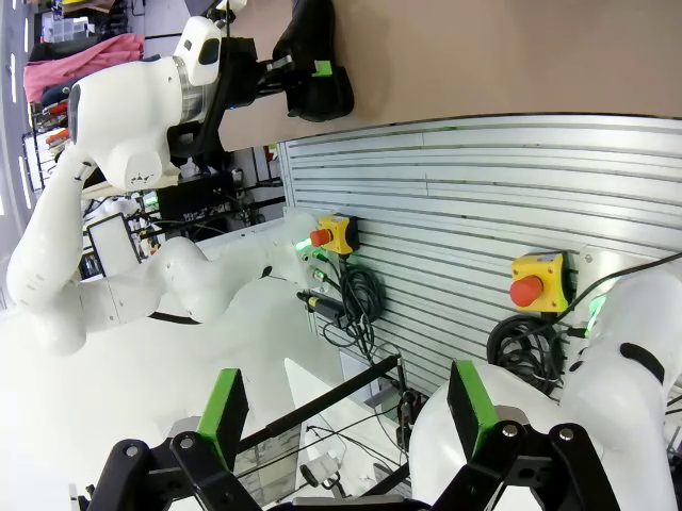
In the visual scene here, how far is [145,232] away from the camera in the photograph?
3.20 meters

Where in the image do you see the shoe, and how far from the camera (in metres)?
(317, 64), 0.507 metres

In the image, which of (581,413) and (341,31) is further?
(341,31)

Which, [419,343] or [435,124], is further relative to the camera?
[419,343]

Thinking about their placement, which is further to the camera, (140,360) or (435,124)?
(140,360)

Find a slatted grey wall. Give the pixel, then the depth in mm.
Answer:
(480, 213), 615 mm

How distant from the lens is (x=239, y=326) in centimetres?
150.3

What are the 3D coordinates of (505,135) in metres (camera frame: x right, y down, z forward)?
(0.249, -0.193, 0.529)

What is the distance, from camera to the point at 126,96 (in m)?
0.34

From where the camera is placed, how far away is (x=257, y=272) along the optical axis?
0.91m

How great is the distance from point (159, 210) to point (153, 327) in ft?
5.96

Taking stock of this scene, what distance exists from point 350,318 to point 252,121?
1.745 feet

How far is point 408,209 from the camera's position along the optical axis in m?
0.74

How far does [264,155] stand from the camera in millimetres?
2747

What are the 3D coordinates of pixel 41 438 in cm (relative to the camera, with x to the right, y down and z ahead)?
(-117.3, 68.5, 106.7)

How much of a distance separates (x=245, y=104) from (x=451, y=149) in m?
0.35

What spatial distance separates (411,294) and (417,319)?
0.194 ft

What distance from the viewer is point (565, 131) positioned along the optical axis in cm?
44.9

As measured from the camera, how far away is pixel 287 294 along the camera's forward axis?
155.6cm
